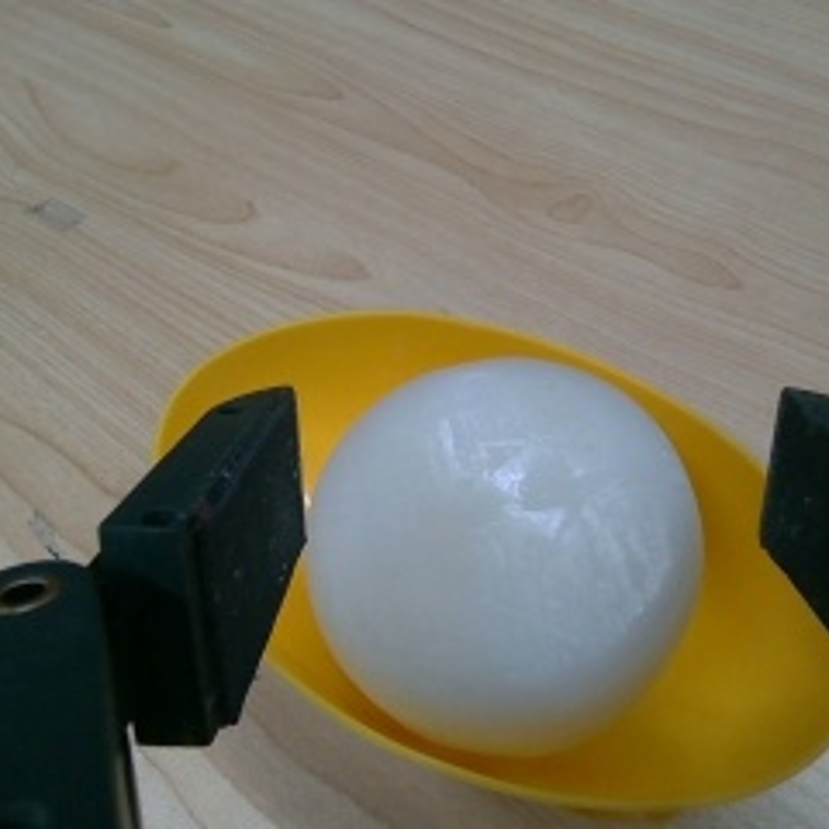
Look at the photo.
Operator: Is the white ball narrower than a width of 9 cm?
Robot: Yes
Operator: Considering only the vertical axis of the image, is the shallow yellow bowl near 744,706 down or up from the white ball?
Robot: Down
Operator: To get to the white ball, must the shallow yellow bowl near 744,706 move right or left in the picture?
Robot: Left
